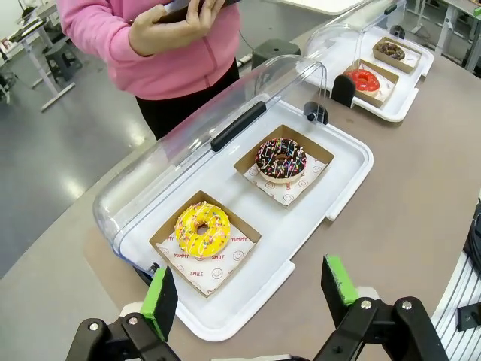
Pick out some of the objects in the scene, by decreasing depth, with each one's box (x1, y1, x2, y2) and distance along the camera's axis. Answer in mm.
1. dark gray stool: [44, 38, 82, 83]; 2474 mm
2. dark gray stool: [252, 39, 301, 69]; 1630 mm
3. chocolate sprinkle donut: [376, 42, 405, 60]; 670 mm
4. brown cardboard tray: [373, 37, 422, 74]; 646 mm
5. brown cardboard tray: [343, 59, 399, 108]; 614 mm
6. red donut: [346, 69, 380, 93]; 599 mm
7. chocolate sprinkle donut: [256, 138, 307, 179]; 488 mm
8. white tray with clear lid: [303, 0, 434, 122]; 479 mm
9. brown cardboard tray: [150, 190, 261, 297]; 455 mm
10. yellow donut: [175, 202, 231, 258]; 422 mm
11. white tray with clear lid: [94, 56, 374, 341]; 309 mm

